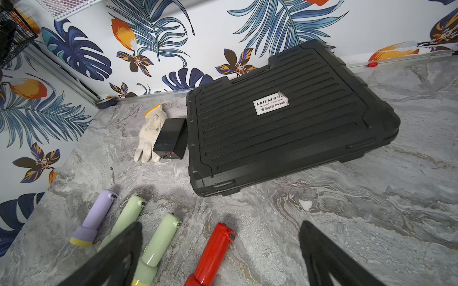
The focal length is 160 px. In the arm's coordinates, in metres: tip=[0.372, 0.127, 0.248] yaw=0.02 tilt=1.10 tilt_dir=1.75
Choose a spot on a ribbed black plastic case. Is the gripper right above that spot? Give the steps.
Ribbed black plastic case: at (336, 121)
Where the gripper would land: (262, 251)
Offset right in the picture ≈ 0.154 m
Offset up in the picture ≈ 0.168 m
Picture right, in the arm's axes = (cos(yaw), sin(yaw)) = (cos(0.02), sin(0.02)) = (1.000, 0.020)
Picture up, in the arm's axes = (-sin(yaw), cos(yaw)) = (-0.020, 1.000)
Move = offset right * picture right + offset up * picture up = 0.154 * (1.000, 0.020) + 0.168 * (-0.020, 1.000) = (0.151, 0.171) m
New position = tip + move = (0.372, 0.127) + (0.151, 0.171) = (0.523, 0.298) m
Length of the move = sqrt(0.151^2 + 0.171^2) = 0.228 m
Lined up (within 0.02 m)? 0.228 >= 0.02, so no
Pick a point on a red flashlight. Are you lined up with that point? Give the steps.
Red flashlight: at (223, 235)
Where the gripper would land: (262, 251)
Offset right in the picture ≈ -0.062 m
Offset up in the picture ≈ 0.020 m
Picture right, in the arm's axes = (cos(yaw), sin(yaw)) = (cos(0.02), sin(0.02)) = (1.000, 0.020)
Picture up, in the arm's axes = (-sin(yaw), cos(yaw)) = (-0.020, 1.000)
Move = offset right * picture right + offset up * picture up = -0.062 * (1.000, 0.020) + 0.020 * (-0.020, 1.000) = (-0.062, 0.019) m
New position = tip + move = (0.372, 0.127) + (-0.062, 0.019) = (0.310, 0.146) m
Length of the move = sqrt((-0.062)^2 + 0.019^2) = 0.065 m
Lined up (within 0.02 m)? 0.065 >= 0.02, so no
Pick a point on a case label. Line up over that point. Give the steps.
Case label: at (269, 103)
Where the gripper would land: (262, 251)
Offset right in the picture ≈ 0.055 m
Offset up in the picture ≈ 0.238 m
Picture right, in the arm's axes = (cos(yaw), sin(yaw)) = (cos(0.02), sin(0.02)) = (1.000, 0.020)
Picture up, in the arm's axes = (-sin(yaw), cos(yaw)) = (-0.020, 1.000)
Move = offset right * picture right + offset up * picture up = 0.055 * (1.000, 0.020) + 0.238 * (-0.020, 1.000) = (0.050, 0.239) m
New position = tip + move = (0.372, 0.127) + (0.050, 0.239) = (0.422, 0.366) m
Length of the move = sqrt(0.050^2 + 0.239^2) = 0.244 m
Lined up to begin with (within 0.02 m)? 0.244 >= 0.02, so no
